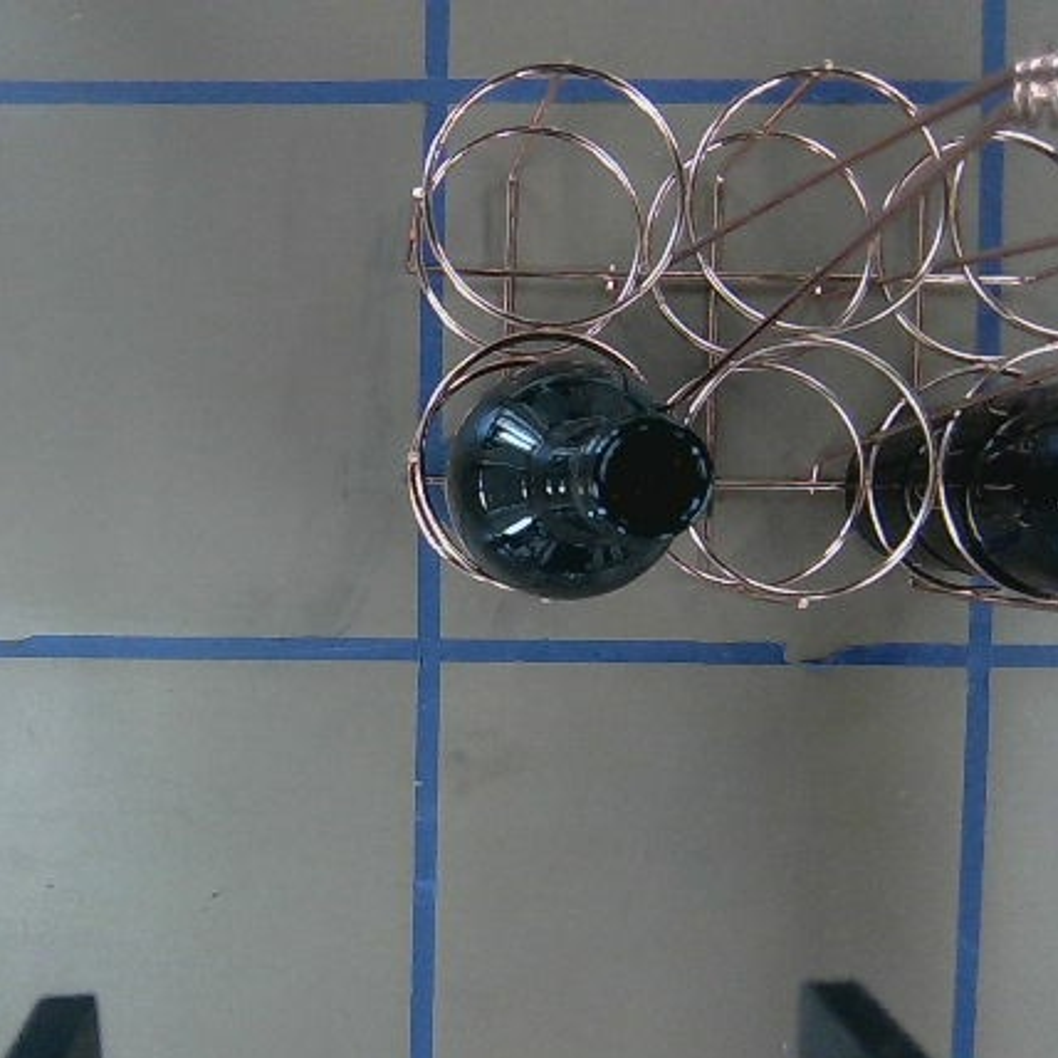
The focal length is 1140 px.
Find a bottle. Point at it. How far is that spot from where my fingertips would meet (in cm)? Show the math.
Where the fingertips would meet: at (443, 1015), depth ~ 16.0 cm
Bottle: at (574, 483), depth ~ 25.5 cm
Forward = object depth - fingertip depth = 25.5 - 16.0 = 9.5 cm
Right of the fingertips ~ 3.6 cm
Down from the fingertips ~ -8.3 cm
Distance = sqrt(forward**2 + right**2 + down**2) = sqrt(9.5**2 + 3.6**2 + (-8.3)**2) = 13.1 cm
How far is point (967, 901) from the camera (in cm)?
49.8
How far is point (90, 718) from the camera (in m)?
0.502
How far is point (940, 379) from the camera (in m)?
0.484
